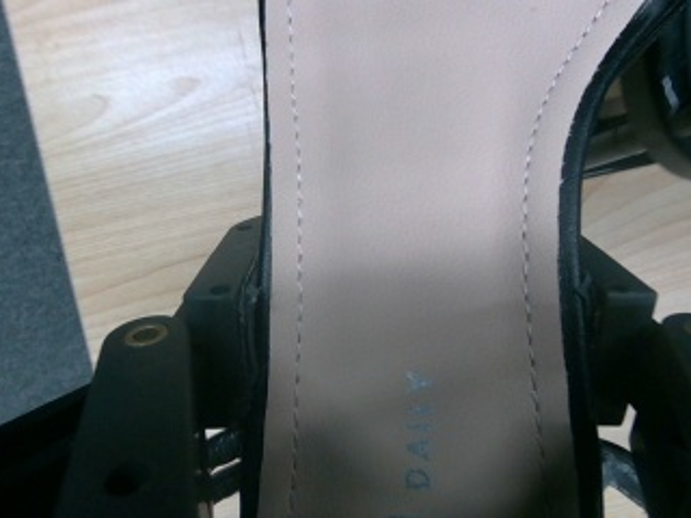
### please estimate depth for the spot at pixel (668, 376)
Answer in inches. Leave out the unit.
2.6

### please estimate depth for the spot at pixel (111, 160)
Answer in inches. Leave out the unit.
10.1

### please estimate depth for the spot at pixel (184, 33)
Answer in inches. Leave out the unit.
10.1

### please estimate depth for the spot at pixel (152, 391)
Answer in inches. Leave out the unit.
2.4

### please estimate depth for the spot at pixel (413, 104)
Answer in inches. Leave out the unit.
3.3

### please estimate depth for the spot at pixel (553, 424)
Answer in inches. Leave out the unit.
3.0

